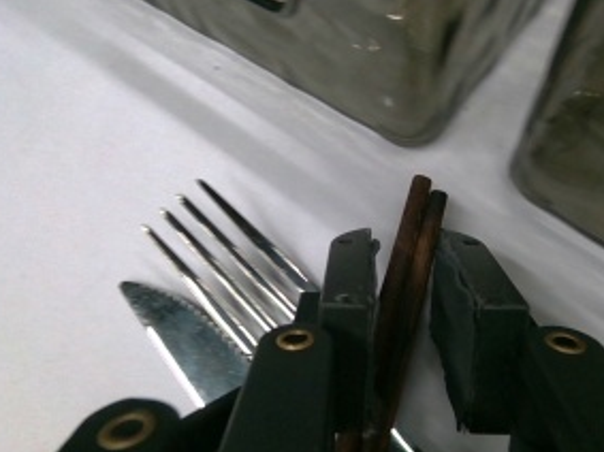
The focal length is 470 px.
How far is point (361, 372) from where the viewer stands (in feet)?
0.223

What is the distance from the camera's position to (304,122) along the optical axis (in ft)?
0.442

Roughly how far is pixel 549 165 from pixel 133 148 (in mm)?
115

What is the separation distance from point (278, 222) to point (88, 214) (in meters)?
0.055

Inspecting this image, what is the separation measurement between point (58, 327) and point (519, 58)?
145mm

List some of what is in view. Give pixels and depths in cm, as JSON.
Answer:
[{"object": "fork", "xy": [229, 256], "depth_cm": 12.3}, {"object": "knife", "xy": [173, 331], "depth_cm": 11.8}, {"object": "chopsticks", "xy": [406, 286], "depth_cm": 8.8}]

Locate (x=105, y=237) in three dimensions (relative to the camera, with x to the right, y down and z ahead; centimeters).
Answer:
(-5.3, 0.3, 13.4)

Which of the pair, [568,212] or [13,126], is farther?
[13,126]

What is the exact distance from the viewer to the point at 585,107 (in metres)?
0.076

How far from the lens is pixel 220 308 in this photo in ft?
0.386

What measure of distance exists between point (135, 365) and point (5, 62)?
0.399 feet

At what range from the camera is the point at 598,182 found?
8.7 cm

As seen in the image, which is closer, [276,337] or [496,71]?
[276,337]

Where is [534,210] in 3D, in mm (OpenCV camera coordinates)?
(59, -4, 111)

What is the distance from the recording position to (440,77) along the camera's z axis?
104 millimetres

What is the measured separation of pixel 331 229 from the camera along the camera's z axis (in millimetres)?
120

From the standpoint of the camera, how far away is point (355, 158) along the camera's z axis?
12.7cm

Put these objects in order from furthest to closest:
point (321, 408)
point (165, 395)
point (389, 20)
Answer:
point (165, 395) → point (389, 20) → point (321, 408)
